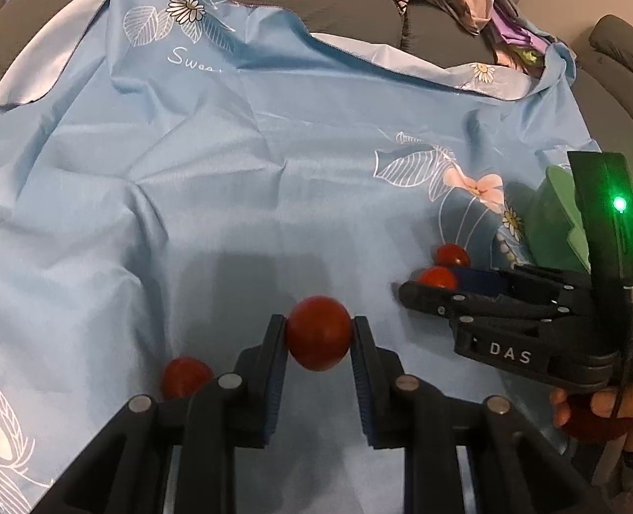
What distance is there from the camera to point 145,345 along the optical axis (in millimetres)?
122

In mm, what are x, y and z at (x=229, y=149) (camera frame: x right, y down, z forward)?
(-64, -79, 205)

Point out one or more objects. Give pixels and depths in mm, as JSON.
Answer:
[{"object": "blue flowered cloth", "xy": [174, 173], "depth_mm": 180}, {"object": "green container", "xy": [552, 218], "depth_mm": 235}]

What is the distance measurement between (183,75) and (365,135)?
24.9 cm

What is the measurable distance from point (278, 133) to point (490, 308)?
0.760ft

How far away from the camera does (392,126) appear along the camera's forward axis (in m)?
0.348

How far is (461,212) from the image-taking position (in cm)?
24.6

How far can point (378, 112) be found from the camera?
0.364m

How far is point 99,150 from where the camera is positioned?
0.207 metres

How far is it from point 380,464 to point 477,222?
8.21 inches

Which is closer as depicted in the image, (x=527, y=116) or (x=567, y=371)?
(x=567, y=371)

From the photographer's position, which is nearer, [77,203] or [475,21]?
[77,203]

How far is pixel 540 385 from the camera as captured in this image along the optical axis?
0.180 metres

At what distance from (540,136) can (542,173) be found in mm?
144

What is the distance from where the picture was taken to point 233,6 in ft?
0.924

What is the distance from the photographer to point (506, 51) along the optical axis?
498 millimetres

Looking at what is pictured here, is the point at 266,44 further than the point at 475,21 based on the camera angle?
No

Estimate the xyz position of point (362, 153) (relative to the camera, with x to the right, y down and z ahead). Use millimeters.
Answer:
(39, -89, 246)
